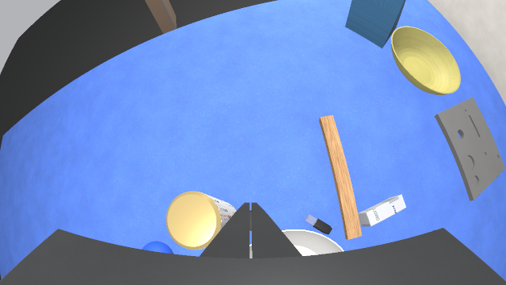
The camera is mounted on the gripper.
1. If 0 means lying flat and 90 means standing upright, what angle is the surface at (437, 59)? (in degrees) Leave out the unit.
44
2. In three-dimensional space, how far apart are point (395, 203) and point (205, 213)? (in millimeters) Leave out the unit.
266
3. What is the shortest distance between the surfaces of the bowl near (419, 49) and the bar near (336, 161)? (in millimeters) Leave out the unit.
180
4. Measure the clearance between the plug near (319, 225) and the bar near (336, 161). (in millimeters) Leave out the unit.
20
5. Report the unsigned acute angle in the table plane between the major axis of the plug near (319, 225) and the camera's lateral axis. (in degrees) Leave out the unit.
35
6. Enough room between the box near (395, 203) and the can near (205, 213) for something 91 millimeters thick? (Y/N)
Y
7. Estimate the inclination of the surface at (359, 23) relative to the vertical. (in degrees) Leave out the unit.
0
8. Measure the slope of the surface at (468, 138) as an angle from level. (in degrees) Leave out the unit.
1
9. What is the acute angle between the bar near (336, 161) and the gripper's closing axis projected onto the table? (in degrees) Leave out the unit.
82
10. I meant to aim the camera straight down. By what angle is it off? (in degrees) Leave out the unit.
21
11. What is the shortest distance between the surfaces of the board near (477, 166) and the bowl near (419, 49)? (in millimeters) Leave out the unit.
34
